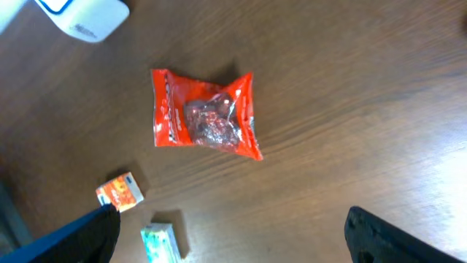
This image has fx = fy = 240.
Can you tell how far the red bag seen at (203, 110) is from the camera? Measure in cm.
28.8 cm
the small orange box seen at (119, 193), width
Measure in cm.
5.3 cm
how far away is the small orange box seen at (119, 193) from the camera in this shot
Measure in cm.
39.0 cm
